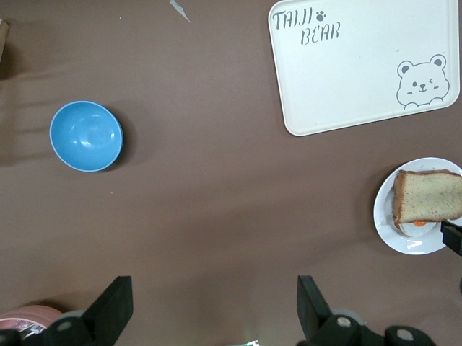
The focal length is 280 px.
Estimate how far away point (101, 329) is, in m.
0.117
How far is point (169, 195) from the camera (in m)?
0.611
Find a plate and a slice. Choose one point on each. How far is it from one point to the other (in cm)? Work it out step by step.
Plate: at (386, 223), depth ~ 62.6 cm
Slice: at (427, 196), depth ~ 57.1 cm
Offset in the image plane ~ 8.6 cm
Depth offset = 62.6 - 57.1 = 5.5 cm
Distance = sqrt(offset in the image plane**2 + depth offset**2) = sqrt(8.6**2 + 5.5**2) = 10.2 cm
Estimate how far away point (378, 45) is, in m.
0.565
